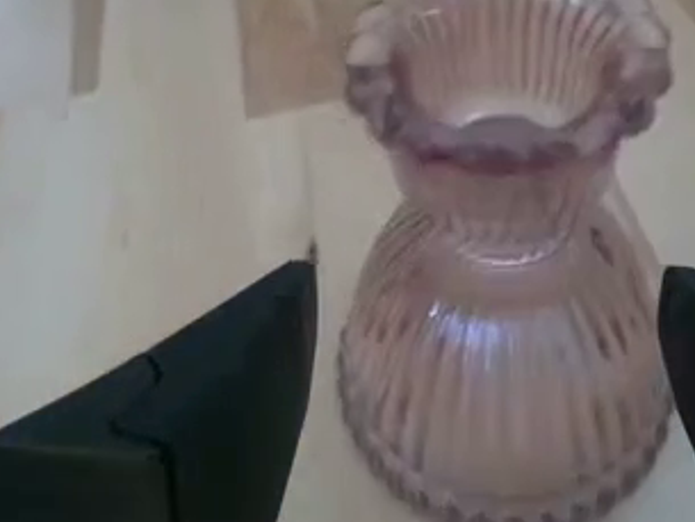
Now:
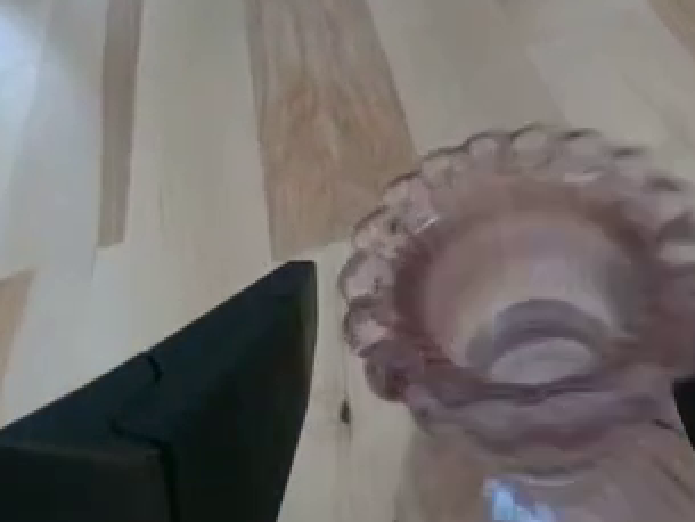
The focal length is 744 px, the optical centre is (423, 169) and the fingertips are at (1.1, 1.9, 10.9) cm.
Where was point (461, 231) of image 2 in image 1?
[449, 25]
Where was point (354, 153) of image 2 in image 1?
[329, 28]
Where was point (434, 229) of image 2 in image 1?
[426, 19]
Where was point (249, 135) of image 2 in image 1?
[225, 3]
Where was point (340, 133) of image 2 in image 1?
[317, 8]
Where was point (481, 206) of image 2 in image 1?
[468, 6]
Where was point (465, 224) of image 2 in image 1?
[453, 20]
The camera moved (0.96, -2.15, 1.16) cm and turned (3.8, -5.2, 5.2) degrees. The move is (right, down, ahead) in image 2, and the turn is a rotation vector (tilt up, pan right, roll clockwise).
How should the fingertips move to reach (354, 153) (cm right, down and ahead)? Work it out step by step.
Match in image 1: (329, 28)
Lens distortion: small
With the camera's turn undone = (329, 28) rotated by (-3.8, 5.2, -5.2) degrees = (388, 85)
Parallax in y = 85 - 153 = -68 px
Pixels from centre = 85 - 169 = -84 px
Depth = (focal length * move down - pixels from centre * move ahead) / parallax = (744 * (-2.15) - (-84) * 1.16) / (-68) = (-1599.6 - (-97.44)) / (-68) = -1502.16 / (-68) = 22.1 cm
Right of the camera = (x - centre x) * depth / focal length = (354 - 423) * 22.1 / 744 = -2.0 cm
Down from the camera = (y - centre y) * depth / focal length = (153 - 169) * 22.1 / 744 = -0.5 cm
From the fingertips = (right, down, depth) - fingertips = (-2.0, -0.5, 22.1) - (1.1, 1.9, 10.9) = (-3.1, -2.4, 11.2) cm
Would the fingertips close on that exact spot? no
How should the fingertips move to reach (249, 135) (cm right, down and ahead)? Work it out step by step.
Match in image 1: (225, 3)
Lens distortion: small
With the camera's turn undone = (225, 3) rotated by (-3.8, 5.2, -5.2) degrees = (286, 72)
Parallax in y = 72 - 135 = -63 px
Pixels from centre = 72 - 169 = -97 px
Depth = (focal length * move down - pixels from centre * move ahead) / parallax = (744 * (-2.15) - (-97) * 1.16) / (-63) = (-1599.6 - (-112.52)) / (-63) = -1487.08 / (-63) = 23.6 cm
Right of the camera = (x - centre x) * depth / focal length = (249 - 423) * 23.6 / 744 = -5.5 cm
Down from the camera = (y - centre y) * depth / focal length = (135 - 169) * 23.6 / 744 = -1.1 cm
From the fingertips = (right, down, depth) - fingertips = (-5.5, -1.1, 23.6) - (1.1, 1.9, 10.9) = (-6.6, -3.0, 12.7) cm
Would the fingertips close on that exact spot? no
